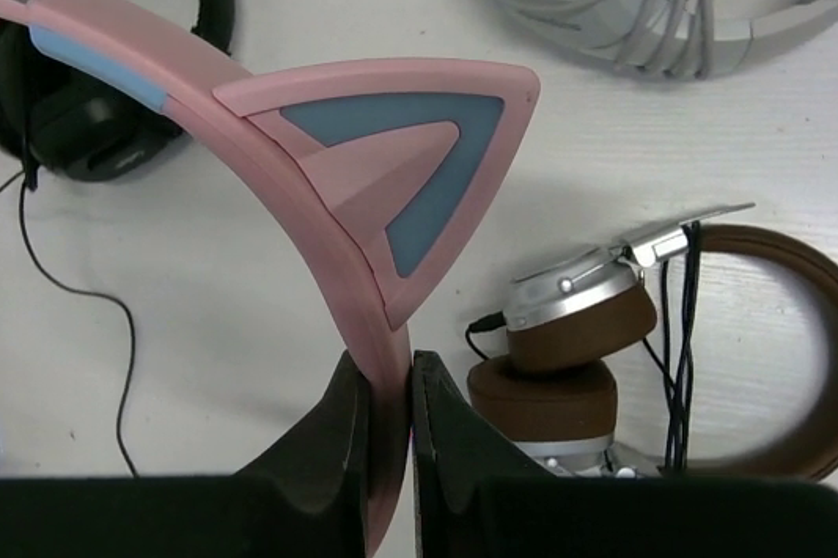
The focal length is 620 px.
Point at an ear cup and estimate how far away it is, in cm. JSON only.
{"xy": [579, 338], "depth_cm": 28.6}
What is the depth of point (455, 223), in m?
0.113
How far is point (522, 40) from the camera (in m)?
0.356
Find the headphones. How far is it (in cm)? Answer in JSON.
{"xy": [87, 131], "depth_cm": 37.0}
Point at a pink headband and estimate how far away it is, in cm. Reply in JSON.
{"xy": [378, 159], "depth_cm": 10.6}
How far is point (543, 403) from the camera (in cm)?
28.7
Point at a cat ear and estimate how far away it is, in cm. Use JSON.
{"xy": [404, 143], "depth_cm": 10.5}
